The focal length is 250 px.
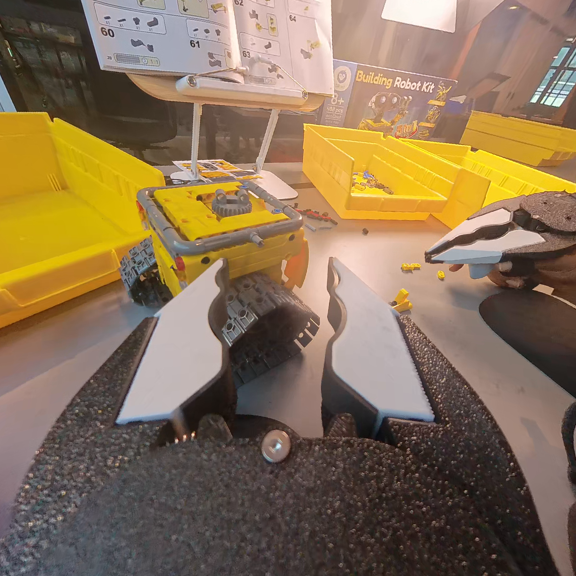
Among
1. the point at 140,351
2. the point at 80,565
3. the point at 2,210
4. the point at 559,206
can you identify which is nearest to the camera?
the point at 80,565

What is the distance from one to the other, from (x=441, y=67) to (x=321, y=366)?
2.619 ft

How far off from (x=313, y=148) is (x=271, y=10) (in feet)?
0.73

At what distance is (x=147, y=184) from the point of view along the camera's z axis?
259 millimetres

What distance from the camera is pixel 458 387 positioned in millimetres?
70

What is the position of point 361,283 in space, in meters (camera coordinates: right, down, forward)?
(0.032, -0.002, 0.113)

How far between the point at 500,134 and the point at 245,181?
1.05m

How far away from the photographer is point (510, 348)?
274 millimetres

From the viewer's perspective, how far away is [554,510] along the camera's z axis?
168 millimetres

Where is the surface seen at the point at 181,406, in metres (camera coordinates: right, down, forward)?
(-0.027, 0.030, 0.062)

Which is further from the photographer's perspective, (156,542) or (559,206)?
(559,206)

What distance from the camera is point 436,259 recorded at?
295 mm

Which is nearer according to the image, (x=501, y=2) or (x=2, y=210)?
(x=2, y=210)

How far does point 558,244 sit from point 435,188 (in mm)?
279

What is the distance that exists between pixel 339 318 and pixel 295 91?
45.0 cm

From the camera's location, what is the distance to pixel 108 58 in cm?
28.4

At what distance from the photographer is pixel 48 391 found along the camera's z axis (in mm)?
177

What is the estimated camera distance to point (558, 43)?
11.731 feet

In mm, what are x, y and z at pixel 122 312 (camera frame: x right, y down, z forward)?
(-158, 24, 237)

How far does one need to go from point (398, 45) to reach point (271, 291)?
2.481 feet

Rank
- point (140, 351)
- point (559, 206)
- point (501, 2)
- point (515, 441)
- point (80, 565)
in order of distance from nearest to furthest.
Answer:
point (80, 565)
point (140, 351)
point (515, 441)
point (559, 206)
point (501, 2)

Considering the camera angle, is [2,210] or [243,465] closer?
[243,465]

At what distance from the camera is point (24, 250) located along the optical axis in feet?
0.90
